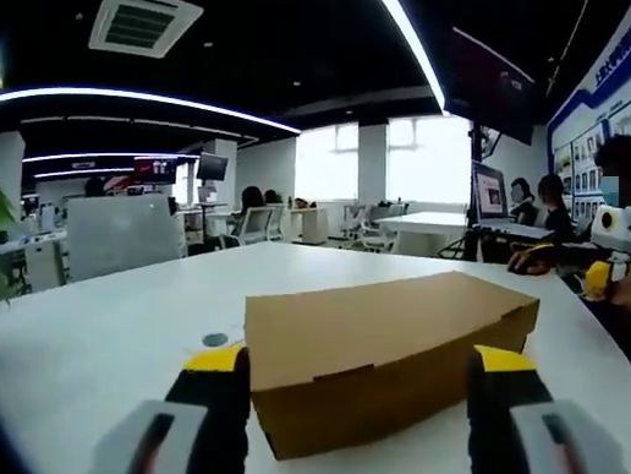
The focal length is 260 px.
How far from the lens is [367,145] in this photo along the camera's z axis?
480.8cm

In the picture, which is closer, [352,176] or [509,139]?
[509,139]

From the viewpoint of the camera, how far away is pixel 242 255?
888 mm

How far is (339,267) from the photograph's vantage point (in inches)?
28.72

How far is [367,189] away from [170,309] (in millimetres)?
4739

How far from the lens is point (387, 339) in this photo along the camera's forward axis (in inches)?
7.07

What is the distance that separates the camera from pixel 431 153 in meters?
4.215

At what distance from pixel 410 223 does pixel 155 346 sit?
7.166 ft

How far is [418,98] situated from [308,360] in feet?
15.436

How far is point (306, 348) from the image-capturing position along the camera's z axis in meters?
0.175

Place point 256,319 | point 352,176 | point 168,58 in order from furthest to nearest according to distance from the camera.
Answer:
point 352,176
point 168,58
point 256,319

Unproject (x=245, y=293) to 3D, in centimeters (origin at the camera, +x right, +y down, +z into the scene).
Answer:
(-15.4, 11.9, 53.3)

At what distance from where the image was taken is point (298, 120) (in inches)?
203.17

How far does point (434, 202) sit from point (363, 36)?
310.0 centimetres

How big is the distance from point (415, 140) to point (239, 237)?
3.617m

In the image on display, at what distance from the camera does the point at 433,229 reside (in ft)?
6.666

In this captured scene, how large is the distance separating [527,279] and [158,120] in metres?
5.493

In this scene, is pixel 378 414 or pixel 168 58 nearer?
pixel 378 414

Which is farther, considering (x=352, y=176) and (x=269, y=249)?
(x=352, y=176)

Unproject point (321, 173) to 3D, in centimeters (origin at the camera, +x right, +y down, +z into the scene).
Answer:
(10.1, -136.5, 544.7)

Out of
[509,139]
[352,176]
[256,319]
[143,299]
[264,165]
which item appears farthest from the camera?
[264,165]

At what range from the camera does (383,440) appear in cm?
16.5

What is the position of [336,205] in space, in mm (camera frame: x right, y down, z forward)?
(430, -645, 5208)
